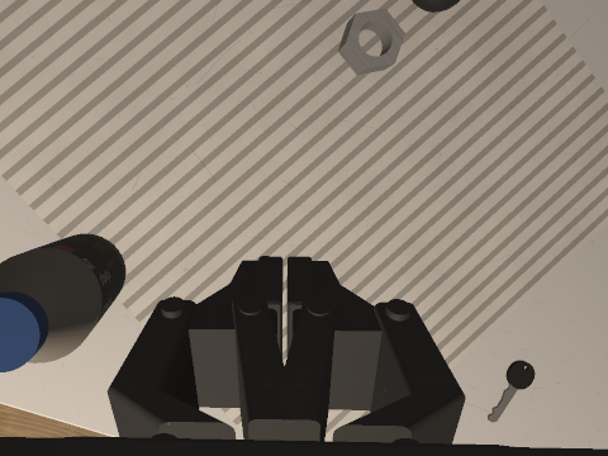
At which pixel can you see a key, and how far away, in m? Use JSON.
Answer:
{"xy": [516, 383], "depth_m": 0.432}

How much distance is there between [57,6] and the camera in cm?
34.1

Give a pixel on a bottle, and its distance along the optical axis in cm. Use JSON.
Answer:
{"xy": [42, 303], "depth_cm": 21.6}

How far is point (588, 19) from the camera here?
1.401 ft

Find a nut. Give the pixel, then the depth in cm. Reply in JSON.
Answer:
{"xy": [386, 38], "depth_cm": 38.0}

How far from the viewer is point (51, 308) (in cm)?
21.9

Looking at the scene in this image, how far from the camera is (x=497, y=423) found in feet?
1.42

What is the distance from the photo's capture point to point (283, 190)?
0.38 meters

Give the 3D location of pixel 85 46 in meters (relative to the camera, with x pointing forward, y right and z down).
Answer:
(0.347, -0.151, -0.125)

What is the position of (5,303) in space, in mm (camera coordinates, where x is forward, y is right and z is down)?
(195, -117, 30)

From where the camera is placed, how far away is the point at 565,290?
439 millimetres

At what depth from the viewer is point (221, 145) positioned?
37.1cm

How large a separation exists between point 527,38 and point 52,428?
51.59 inches

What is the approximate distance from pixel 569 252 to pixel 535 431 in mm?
150

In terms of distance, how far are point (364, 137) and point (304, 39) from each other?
8.4cm

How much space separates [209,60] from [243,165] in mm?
78

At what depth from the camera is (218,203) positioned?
37.3cm
